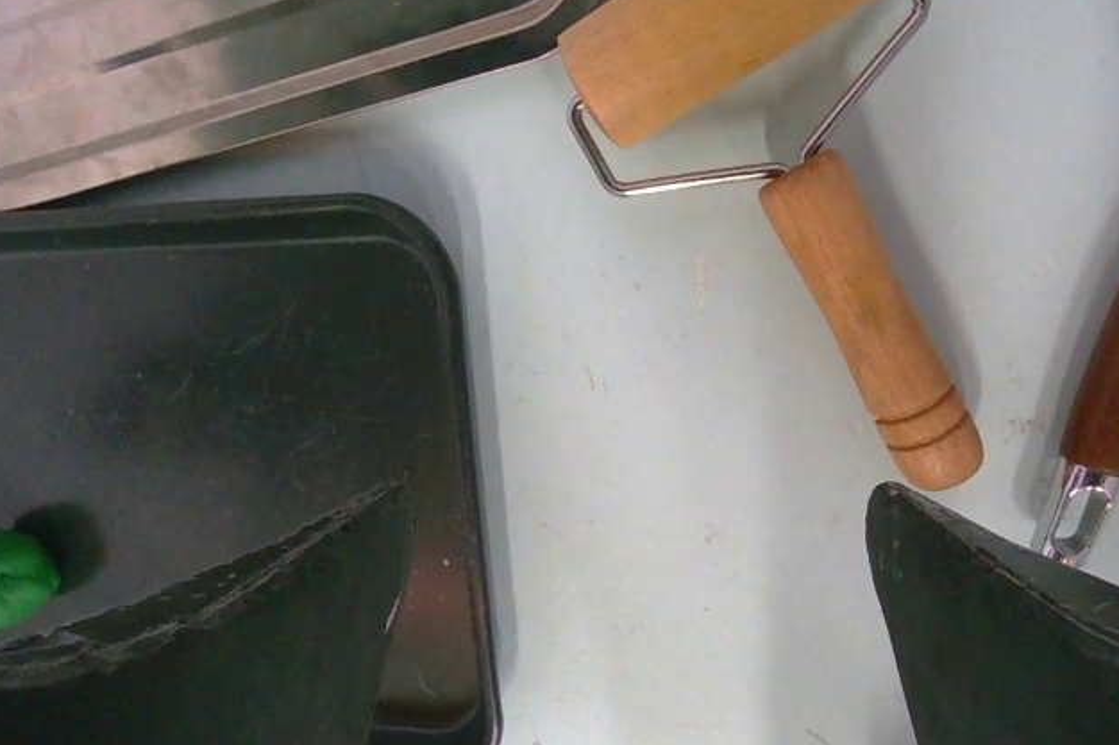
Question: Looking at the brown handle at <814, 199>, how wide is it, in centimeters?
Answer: 2.4 centimeters

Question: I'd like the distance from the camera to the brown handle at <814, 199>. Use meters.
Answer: 0.233 meters

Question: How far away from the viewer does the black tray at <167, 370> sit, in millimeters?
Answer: 315 millimeters

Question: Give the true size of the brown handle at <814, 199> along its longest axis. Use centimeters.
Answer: 11.5 centimeters

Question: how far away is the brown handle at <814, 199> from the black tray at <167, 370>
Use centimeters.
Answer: 26.5 centimeters

